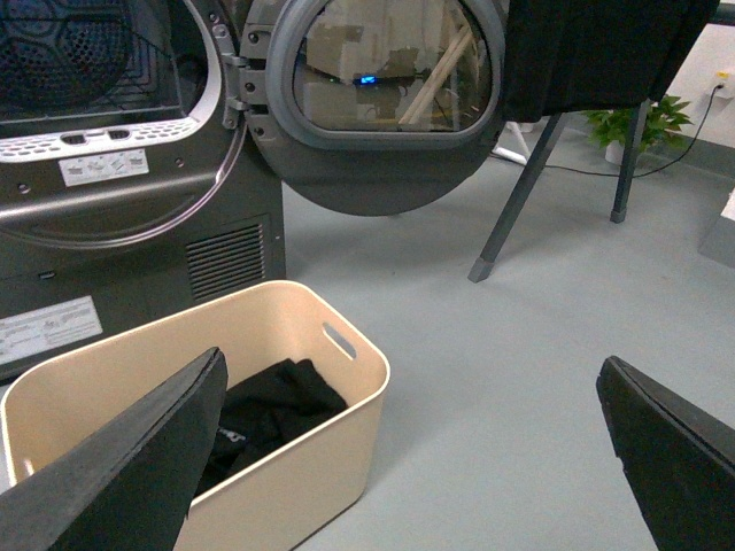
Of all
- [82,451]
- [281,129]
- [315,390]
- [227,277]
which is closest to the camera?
[82,451]

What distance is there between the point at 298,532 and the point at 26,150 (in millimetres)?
653

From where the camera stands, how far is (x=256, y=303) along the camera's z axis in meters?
0.638

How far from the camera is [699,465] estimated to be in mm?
73

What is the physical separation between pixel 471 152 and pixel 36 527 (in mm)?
972

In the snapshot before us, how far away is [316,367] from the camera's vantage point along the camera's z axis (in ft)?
2.225

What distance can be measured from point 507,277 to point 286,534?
93.6cm

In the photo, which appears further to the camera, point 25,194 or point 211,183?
point 211,183

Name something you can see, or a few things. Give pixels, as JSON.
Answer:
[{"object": "beige hamper", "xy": [301, 460]}]

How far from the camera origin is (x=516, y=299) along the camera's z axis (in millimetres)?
1172

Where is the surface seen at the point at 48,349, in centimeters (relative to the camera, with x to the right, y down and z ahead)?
(-54.1, 11.4, 77.2)

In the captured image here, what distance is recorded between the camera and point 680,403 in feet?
0.266

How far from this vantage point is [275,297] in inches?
25.82

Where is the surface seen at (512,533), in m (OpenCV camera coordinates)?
(0.192, 0.331, 0.601)

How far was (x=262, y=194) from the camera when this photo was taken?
0.874 metres

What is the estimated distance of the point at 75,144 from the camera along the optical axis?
2.320 ft

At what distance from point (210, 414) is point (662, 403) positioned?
0.281 ft

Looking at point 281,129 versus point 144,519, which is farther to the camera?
point 281,129
